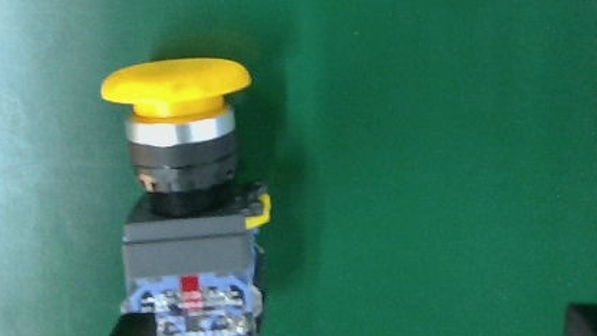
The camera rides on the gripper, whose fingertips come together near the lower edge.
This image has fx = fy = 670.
What lateral and vertical jog brings the TCP onto the line toward the yellow button located at (181, 210)? Round it. Don't use digits.
Four centimetres left, two centimetres up.
What's the range from the camera to the yellow button located at (181, 210)? Round it. Don't use digits.
Eighteen centimetres.
